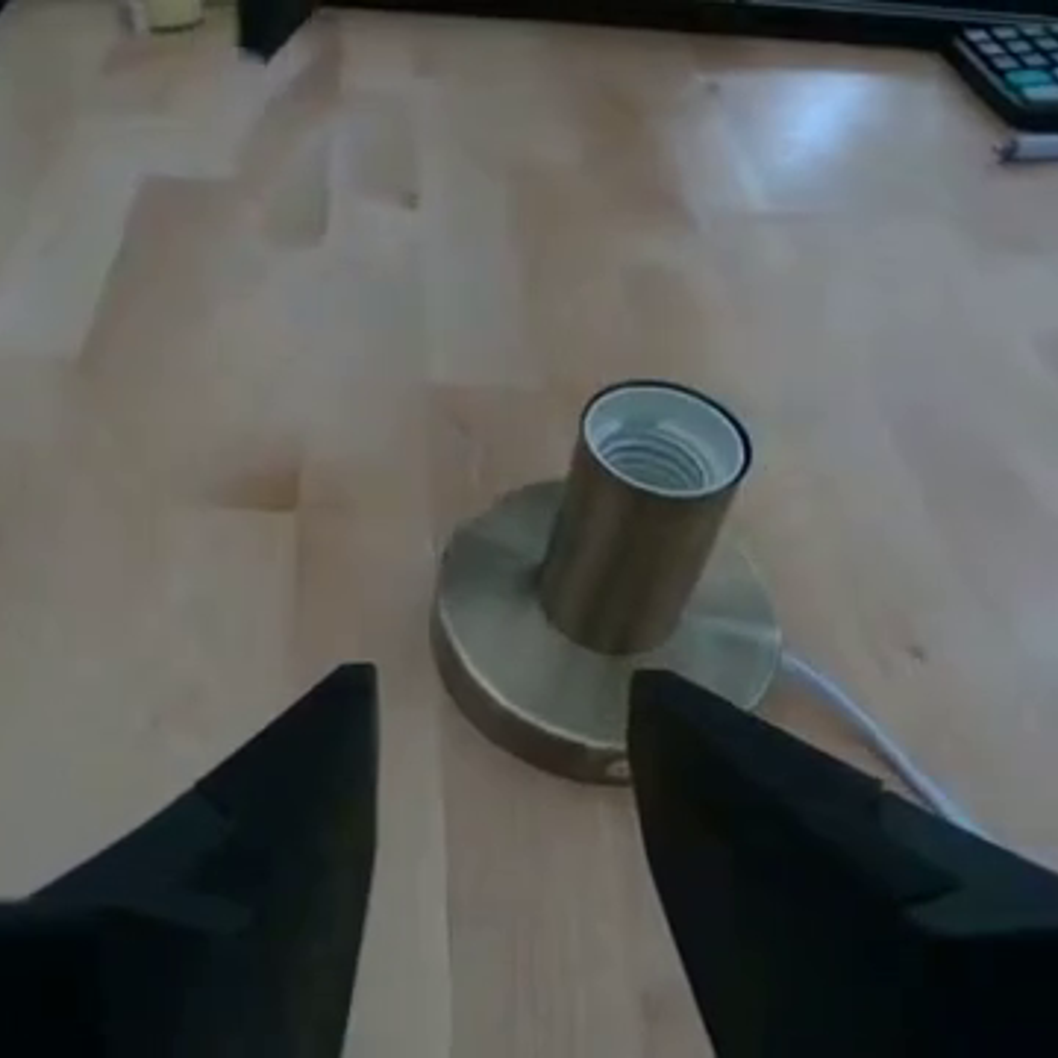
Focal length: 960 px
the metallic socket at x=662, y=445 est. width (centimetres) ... 3.8
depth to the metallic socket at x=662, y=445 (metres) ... 0.225
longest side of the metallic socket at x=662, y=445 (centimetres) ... 7.1
